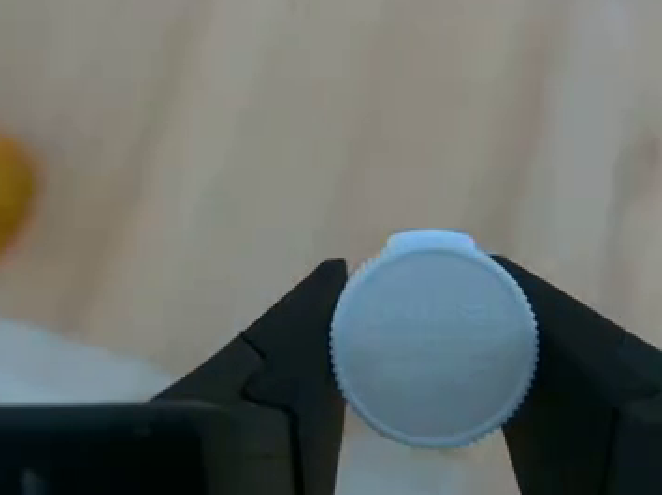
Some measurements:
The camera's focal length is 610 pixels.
Q1. Width of the white cap at pixel 434,324 please.
A1. 0.026m.

